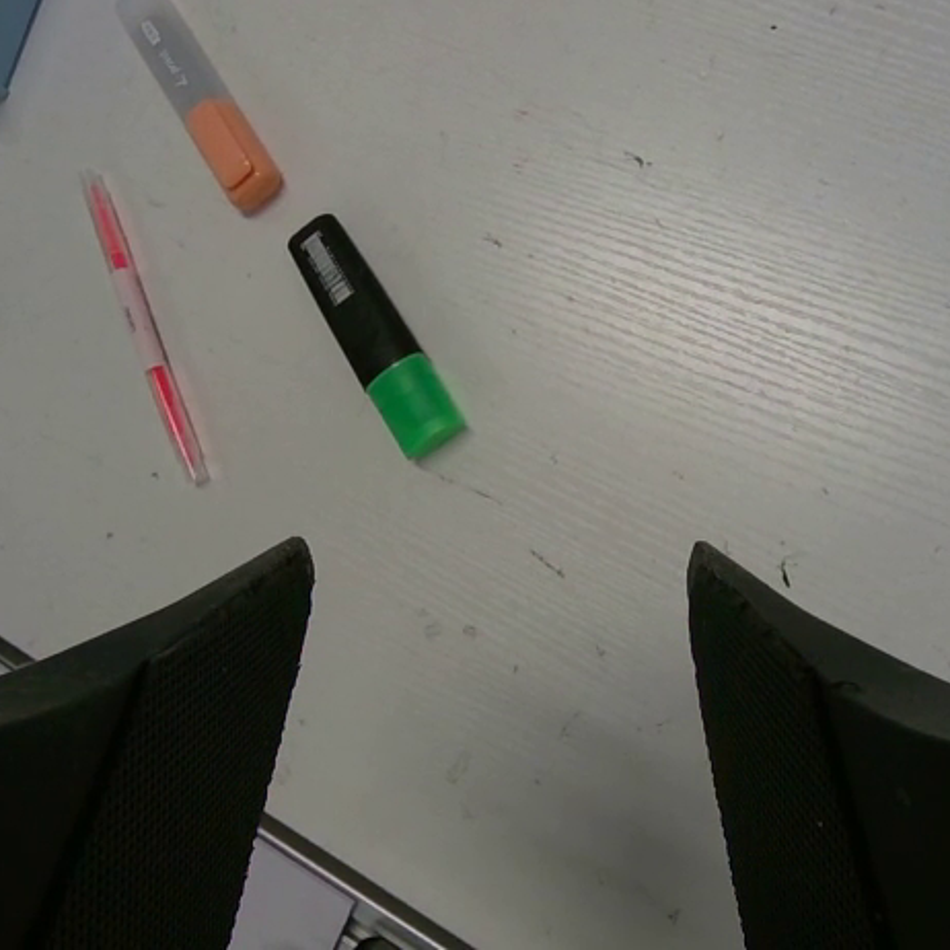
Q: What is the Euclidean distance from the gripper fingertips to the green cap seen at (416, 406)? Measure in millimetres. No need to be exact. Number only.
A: 160
